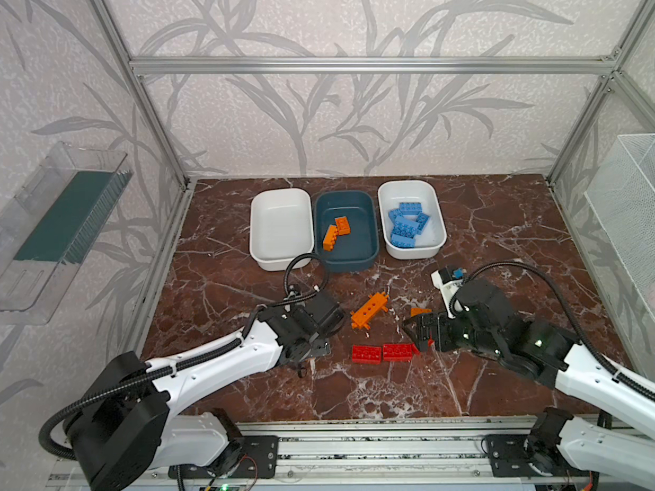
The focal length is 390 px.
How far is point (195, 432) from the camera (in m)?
0.608
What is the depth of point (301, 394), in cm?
82.5
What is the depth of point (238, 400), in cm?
82.7
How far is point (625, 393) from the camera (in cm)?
47.6
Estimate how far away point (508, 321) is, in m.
0.583
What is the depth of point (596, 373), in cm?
50.3
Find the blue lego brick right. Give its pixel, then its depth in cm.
(397, 217), 108.1 cm
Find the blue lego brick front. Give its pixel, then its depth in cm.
(421, 218), 110.4 cm
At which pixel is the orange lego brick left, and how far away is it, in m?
(330, 237), 1.051 m
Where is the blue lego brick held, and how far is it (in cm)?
(411, 208), 113.1 cm
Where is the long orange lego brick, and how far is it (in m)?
(375, 303), 0.943 m
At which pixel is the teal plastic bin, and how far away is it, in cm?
(352, 252), 107.6 cm
